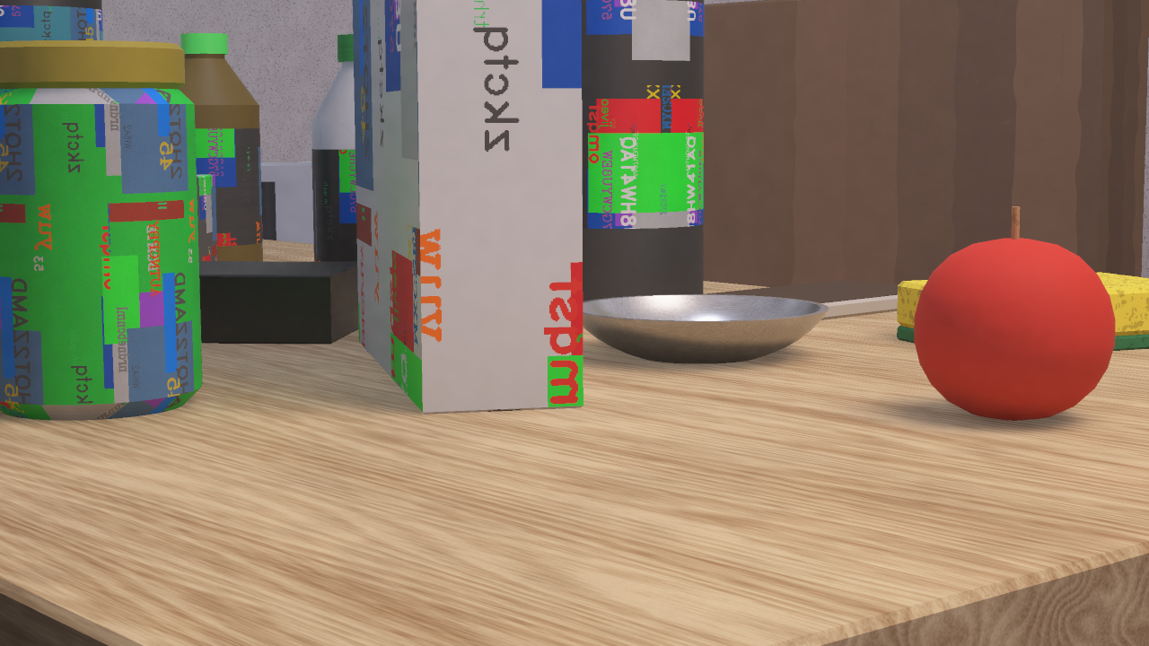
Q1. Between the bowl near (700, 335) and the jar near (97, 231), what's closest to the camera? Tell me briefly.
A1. Pretty sure it's the jar.

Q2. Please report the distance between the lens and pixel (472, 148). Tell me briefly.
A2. The camera is 588mm from pixel (472, 148).

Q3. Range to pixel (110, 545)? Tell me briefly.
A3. Close to 415mm.

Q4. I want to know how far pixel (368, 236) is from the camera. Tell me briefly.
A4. I'd say 733mm.

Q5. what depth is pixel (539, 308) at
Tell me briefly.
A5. The depth is 599mm.

